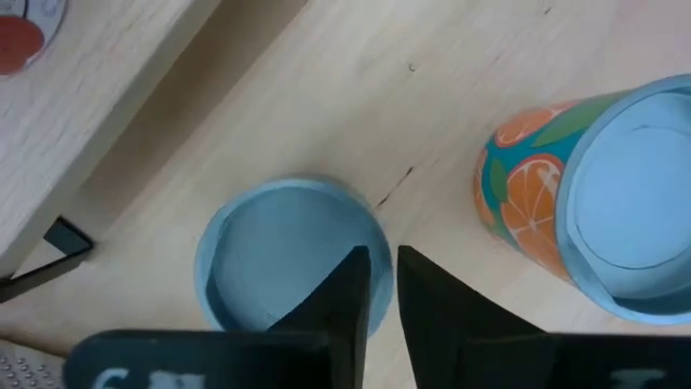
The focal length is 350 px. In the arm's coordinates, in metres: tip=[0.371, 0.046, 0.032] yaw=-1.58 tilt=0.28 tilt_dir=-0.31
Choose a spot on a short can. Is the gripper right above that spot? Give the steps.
Short can: at (288, 254)
Going straight down, the gripper lands at: (373, 247)
Offset right in the image: about -0.031 m
Offset up in the image: about -0.003 m
Image right, in the arm's axes = (cos(yaw), sin(yaw)) = (cos(-1.58), sin(-1.58)) = (-0.009, -1.000)
Image up, in the arm's axes = (-sin(yaw), cos(yaw)) = (1.000, -0.009)
Move = offset right * image right + offset up * image up = -0.031 * (-0.009, -1.000) + (-0.003) * (1.000, -0.009) = (-0.003, 0.031) m
Goal = tip + move = (0.371, 0.046) + (-0.003, 0.031) = (0.368, 0.077) m
Length of the move = sqrt((-0.003)^2 + 0.031^2) = 0.031 m
Lined up (within 0.02 m)? 0.031 >= 0.02, so no
